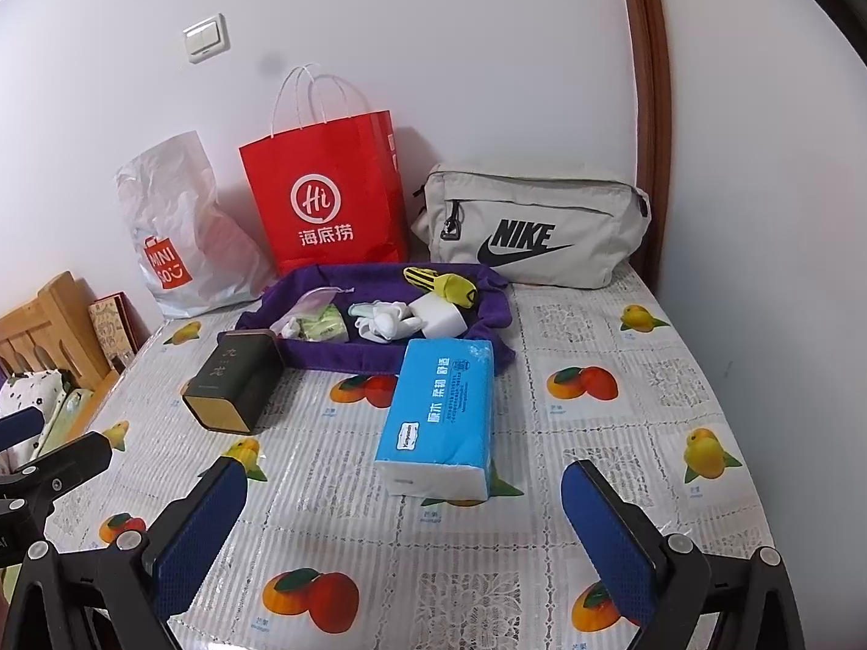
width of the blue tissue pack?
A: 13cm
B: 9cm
B
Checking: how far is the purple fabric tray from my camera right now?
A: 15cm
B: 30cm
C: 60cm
C
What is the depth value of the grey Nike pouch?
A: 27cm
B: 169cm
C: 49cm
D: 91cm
C
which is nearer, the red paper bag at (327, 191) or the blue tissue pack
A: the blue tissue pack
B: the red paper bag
A
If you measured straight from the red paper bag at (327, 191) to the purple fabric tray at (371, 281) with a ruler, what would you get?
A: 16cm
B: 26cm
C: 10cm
A
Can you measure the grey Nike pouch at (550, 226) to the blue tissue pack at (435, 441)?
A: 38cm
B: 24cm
A
